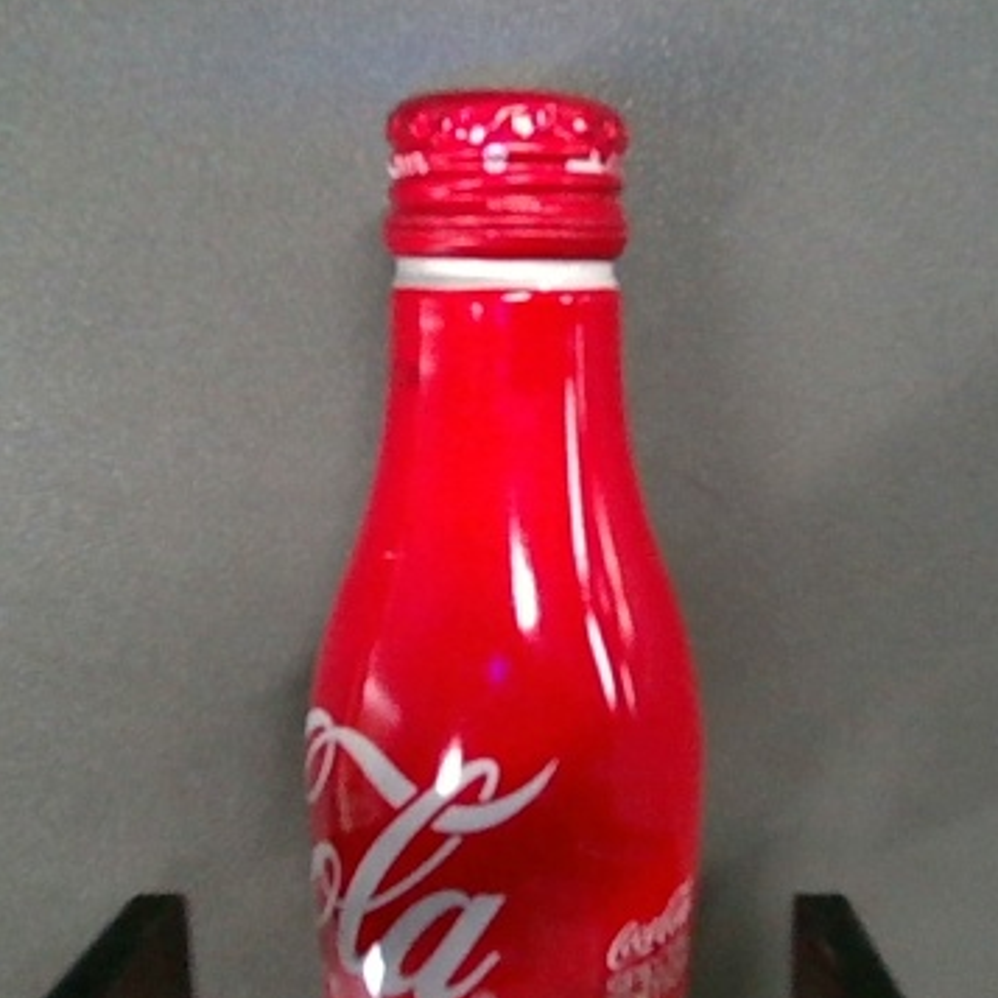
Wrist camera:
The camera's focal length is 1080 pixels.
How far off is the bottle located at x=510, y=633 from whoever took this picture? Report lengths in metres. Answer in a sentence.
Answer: The bottle located at x=510, y=633 has a depth from the camera of 0.115 m.
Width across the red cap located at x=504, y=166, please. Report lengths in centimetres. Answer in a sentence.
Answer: To fit around the red cap located at x=504, y=166, the fingers should spread 1.8 cm.
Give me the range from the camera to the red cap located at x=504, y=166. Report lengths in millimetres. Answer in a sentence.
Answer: Along the camera's viewing axis, the red cap located at x=504, y=166 is 115 mm out.
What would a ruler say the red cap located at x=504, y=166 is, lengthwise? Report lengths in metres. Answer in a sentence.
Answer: Judging from the image, the red cap located at x=504, y=166 is about 0.026 m long.
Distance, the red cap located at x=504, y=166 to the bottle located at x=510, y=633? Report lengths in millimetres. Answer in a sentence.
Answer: Going straight from the red cap located at x=504, y=166 to the bottle located at x=510, y=633 covers 50 mm.
